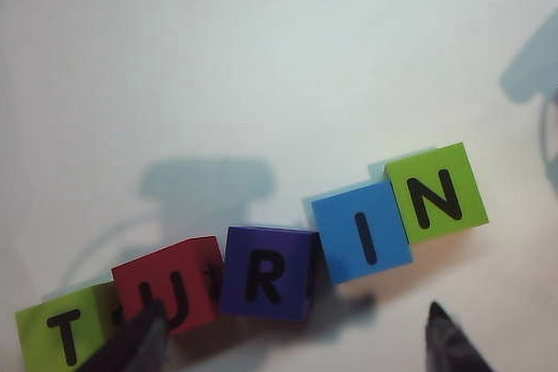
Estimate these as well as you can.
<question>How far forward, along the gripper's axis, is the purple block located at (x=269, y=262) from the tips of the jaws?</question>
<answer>14.9 cm.</answer>
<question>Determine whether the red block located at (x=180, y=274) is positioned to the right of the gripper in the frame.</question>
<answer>No.</answer>
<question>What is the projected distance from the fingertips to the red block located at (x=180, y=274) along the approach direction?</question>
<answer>13.2 cm.</answer>
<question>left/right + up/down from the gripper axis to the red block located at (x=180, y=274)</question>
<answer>Left: 8.2 cm / down: 12.5 cm.</answer>
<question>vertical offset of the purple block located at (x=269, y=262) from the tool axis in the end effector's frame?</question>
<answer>Down: 13.3 cm.</answer>
